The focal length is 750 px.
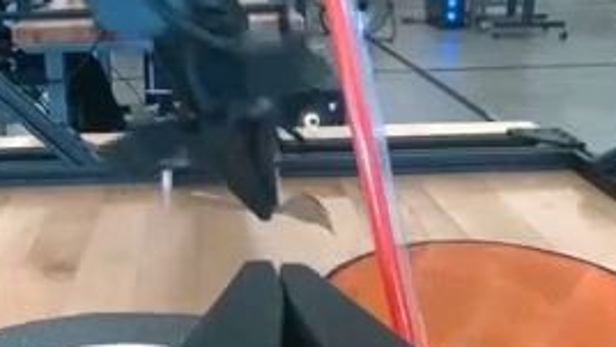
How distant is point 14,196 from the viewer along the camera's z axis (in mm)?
635

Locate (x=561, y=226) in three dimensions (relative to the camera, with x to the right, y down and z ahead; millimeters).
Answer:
(190, 40, 599)

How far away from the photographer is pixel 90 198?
2.065 feet

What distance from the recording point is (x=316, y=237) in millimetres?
563

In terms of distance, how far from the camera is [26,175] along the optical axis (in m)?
0.656

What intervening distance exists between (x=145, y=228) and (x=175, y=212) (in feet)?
0.120

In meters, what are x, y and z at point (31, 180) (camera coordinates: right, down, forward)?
(-0.254, 0.006, 0.658)

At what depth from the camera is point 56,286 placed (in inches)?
18.76

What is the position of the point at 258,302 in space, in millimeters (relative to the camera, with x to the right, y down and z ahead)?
(-6, 15, 90)

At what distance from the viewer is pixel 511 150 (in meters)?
0.712

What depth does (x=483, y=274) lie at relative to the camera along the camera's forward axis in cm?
21.9

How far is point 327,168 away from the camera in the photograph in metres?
0.709

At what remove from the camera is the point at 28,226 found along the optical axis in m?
0.572
